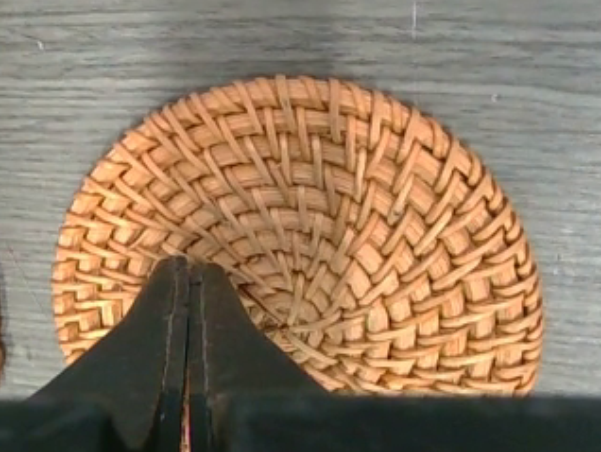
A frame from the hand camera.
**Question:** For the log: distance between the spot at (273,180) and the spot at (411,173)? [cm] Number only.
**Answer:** 2.6

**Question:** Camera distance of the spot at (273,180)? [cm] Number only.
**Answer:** 14.2

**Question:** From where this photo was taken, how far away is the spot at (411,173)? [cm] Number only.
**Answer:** 14.1

